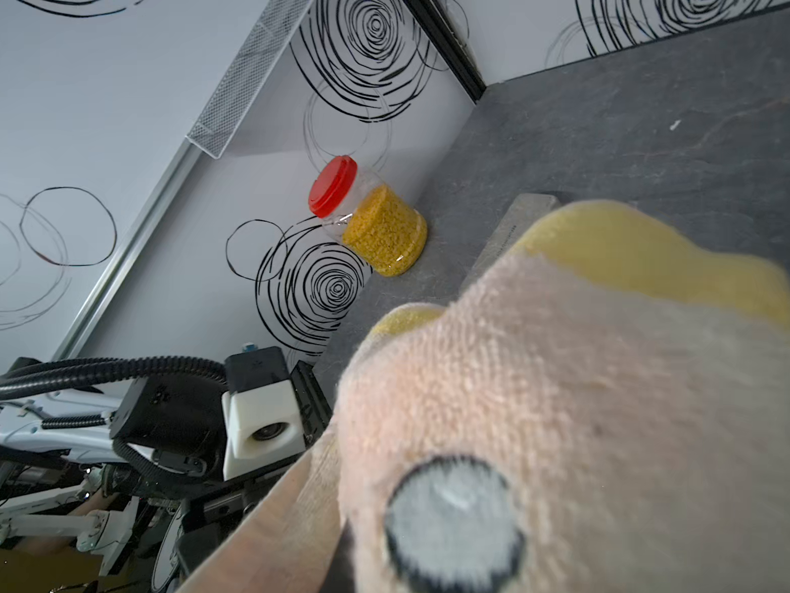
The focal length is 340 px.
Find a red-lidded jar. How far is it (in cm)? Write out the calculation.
Position in the image: (369, 220)
Edge pixels: (319, 175), (416, 259)
Size in the image = √((416 − 319)² + (259 − 175)²) = 128 px
True size ≈ 21.6 cm
Distance = focal length × true size / size in the image = 340 × 21.6 / 128 = 57.4 cm
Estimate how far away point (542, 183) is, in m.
0.50
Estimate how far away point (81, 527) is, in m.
1.03
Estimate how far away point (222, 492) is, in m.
0.21
